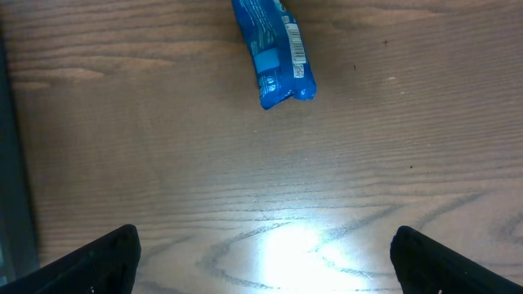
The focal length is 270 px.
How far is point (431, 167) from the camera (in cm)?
26.5
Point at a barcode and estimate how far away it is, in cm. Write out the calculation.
Pixel: (292, 31)
Edge pixels: (292, 23), (300, 63)
Size in pixels = sqrt((300 - 292)^2 + (63 - 23)^2) = 41 px
Physical size: about 3.6 cm
Depth = focal length * physical size / size in pixels = 270 * 3.6 / 41 = 23.7 cm
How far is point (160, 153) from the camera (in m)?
0.279
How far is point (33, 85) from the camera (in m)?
0.280
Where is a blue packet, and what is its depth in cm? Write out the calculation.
Pixel: (265, 20)
Edge pixels: (251, 55), (301, 41)
Size in pixels = sqrt((301 - 251)^2 + (55 - 41)^2) = 52 px
Physical size: about 4.6 cm
Depth = focal length * physical size / size in pixels = 270 * 4.6 / 52 = 23.9 cm
